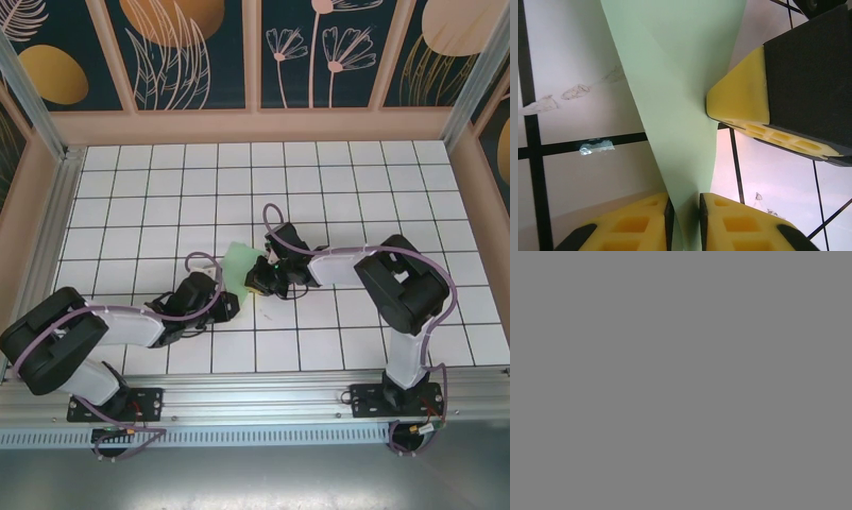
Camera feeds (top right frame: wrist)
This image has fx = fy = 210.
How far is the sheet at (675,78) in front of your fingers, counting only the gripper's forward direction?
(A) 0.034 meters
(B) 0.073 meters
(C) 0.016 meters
(A) 0.034 meters
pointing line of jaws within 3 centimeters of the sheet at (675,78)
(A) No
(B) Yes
(A) No
